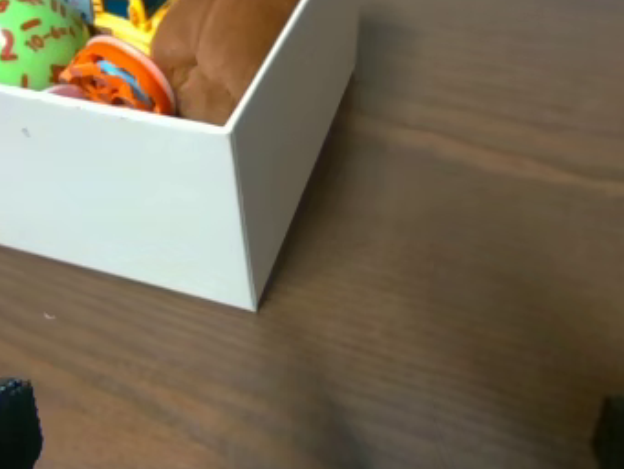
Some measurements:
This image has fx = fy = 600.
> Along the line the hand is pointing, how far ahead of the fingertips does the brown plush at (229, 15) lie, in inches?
7.9 in
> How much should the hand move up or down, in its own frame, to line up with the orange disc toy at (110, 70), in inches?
up: 0.8 in
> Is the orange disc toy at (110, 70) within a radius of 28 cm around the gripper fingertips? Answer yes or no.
yes
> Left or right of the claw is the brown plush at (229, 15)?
left
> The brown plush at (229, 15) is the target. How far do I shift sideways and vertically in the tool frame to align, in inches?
left: 1.5 in, up: 1.7 in
